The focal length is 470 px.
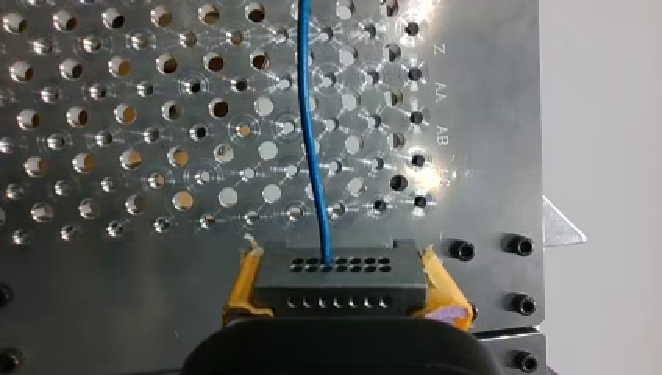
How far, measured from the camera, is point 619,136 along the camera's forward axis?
0.25 metres

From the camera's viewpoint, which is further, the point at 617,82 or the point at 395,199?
the point at 617,82

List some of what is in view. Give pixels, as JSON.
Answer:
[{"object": "black connector", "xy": [339, 275]}, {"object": "blue cable", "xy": [311, 141]}]

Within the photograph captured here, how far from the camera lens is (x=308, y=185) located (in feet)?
0.72

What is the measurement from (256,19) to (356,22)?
0.04m

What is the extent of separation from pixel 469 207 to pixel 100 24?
0.18m

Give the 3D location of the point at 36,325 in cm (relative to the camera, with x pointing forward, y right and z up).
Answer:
(21.2, -13.3, -5.6)

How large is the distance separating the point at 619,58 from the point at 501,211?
0.350 ft

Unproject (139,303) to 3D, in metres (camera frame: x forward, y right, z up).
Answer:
(0.216, -0.089, -0.047)

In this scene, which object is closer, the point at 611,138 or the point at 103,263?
the point at 103,263

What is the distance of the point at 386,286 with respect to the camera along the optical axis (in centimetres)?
10.2

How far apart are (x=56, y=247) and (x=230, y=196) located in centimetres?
7.9

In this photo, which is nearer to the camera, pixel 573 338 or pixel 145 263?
pixel 145 263

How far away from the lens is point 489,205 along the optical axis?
0.756 ft

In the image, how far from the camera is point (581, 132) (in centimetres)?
25.1

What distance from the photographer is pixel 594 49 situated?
0.25 metres

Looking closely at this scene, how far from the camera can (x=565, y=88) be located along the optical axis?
247 mm

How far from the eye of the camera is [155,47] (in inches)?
8.08
